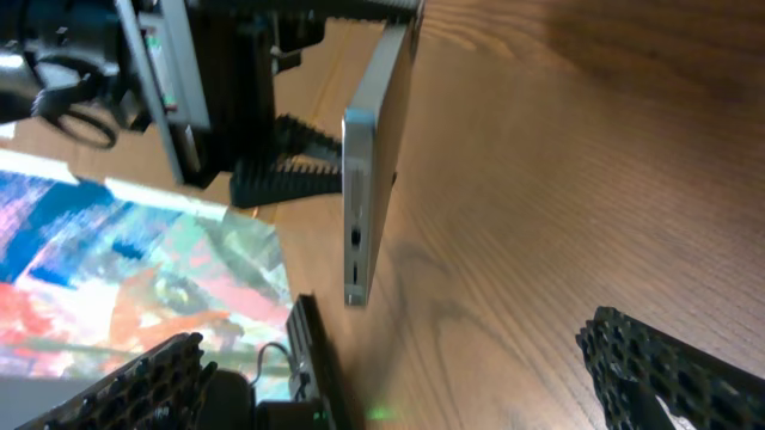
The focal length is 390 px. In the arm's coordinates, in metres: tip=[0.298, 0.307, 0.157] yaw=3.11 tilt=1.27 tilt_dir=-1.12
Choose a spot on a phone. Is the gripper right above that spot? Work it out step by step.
Phone: pixel (372, 167)
Spot straight below the gripper: (688, 408)
Offset right in the image ≈ 0.015 m (as if seen from straight overhead; perspective puts the point's pixel left of the landing spot)
Offset up in the image ≈ 0.044 m
Image right, in the arm's axes = (cos(yaw), sin(yaw)) = (cos(3.11), sin(3.11)) = (-1.000, 0.032)
Image up, in the arm's axes = (-sin(yaw), cos(yaw)) = (-0.032, -1.000)
Move = offset right × image right + offset up × image up = 0.015 × (-1.000, 0.032) + 0.044 × (-0.032, -1.000) = (-0.016, -0.044) m
Target = tip + move = (0.298, 0.307) + (-0.016, -0.044) = (0.282, 0.263) m
Distance to move = √((-0.016)² + (-0.044)²) = 0.047 m
Lined up (within 0.02 m)? 0.047 ≥ 0.02, so no
